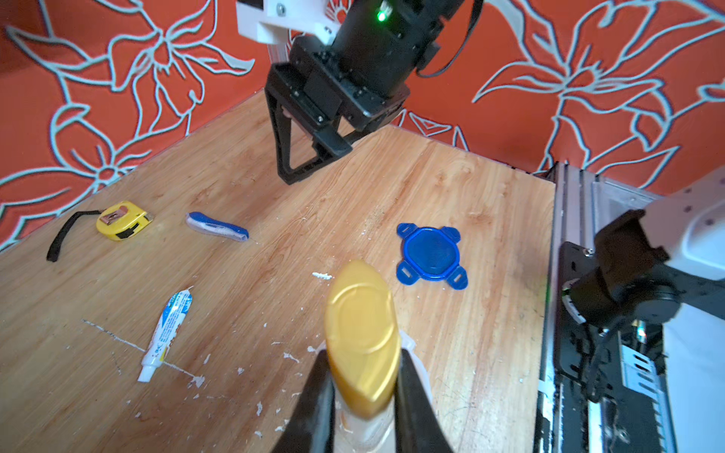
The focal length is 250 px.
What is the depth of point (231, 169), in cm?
48.5
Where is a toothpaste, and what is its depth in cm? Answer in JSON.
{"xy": [179, 302], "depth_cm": 31.6}
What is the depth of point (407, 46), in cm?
16.2
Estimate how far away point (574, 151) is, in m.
0.52
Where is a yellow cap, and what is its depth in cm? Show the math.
Position in the image: (361, 324)
Opposite edges: (326, 344), (399, 334)
Size in pixels = √((399 − 326)² + (344 − 334)²) = 74 px
Real size ≈ 2.3 cm
Distance from the camera = focal length × real size / size in pixels = 250 × 2.3 / 74 = 7.8 cm
